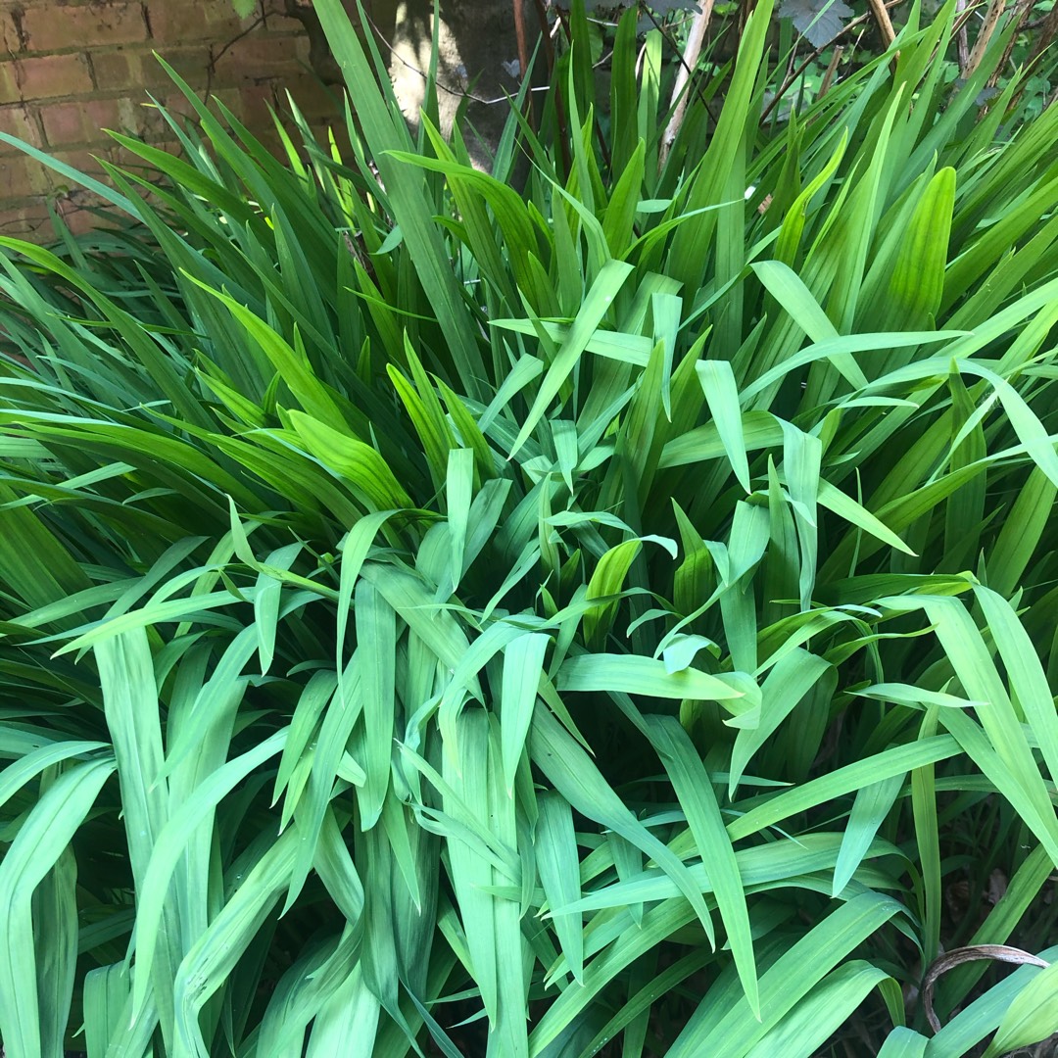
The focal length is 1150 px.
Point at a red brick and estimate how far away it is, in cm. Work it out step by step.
Position in the image: (257, 61)
Edges: (214, 72), (296, 51)
Size in pixels = √((296 − 214)² + (72 − 51)²) = 85 px
Actual size ≈ 20.0 cm
Depth = focal length × actual size ÷ size in pixels = 1150 × 20.0 ÷ 85 = 270.6 cm
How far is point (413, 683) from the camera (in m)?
1.294
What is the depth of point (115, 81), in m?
2.607
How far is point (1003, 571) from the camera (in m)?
1.328
